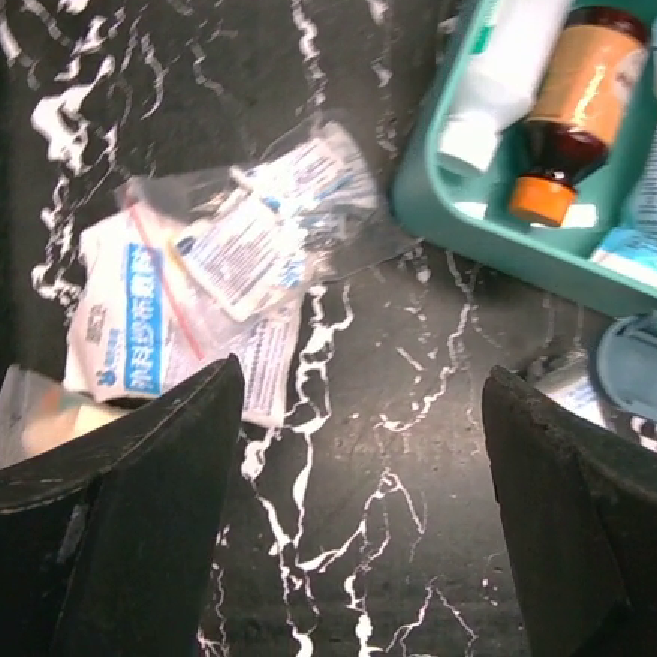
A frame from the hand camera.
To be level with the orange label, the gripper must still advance 17.2 cm.
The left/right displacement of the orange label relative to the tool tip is 10.6 cm right.
